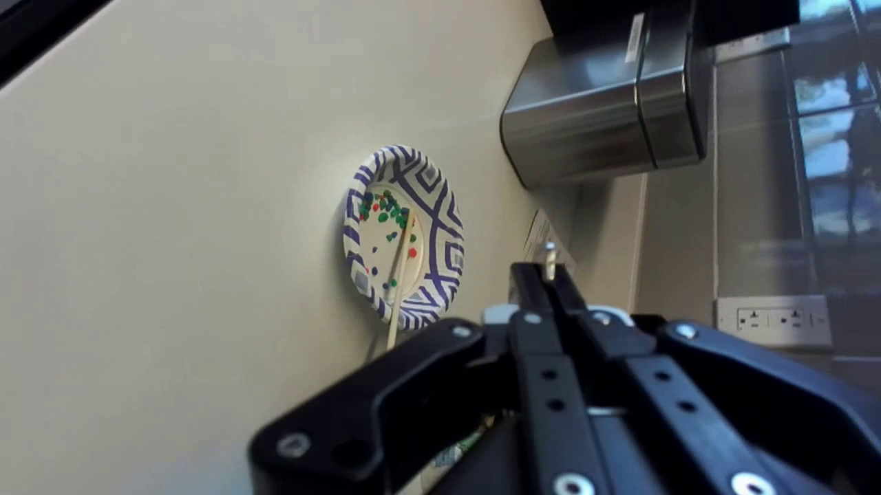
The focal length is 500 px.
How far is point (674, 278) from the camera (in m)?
0.68
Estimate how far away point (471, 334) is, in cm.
12.1
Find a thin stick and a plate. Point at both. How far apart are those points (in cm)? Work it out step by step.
Thin stick: pixel (405, 236), depth ≈ 43.9 cm
Plate: pixel (399, 186), depth ≈ 44.0 cm
Offset across the image ≈ 4.4 cm
Depth offset = 44.0 − 43.9 = 0.1 cm
Straight-line distance = √(offset across the image² + depth offset²) = √(4.4² + 0.1²) = 4.4 cm
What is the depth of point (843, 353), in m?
0.53
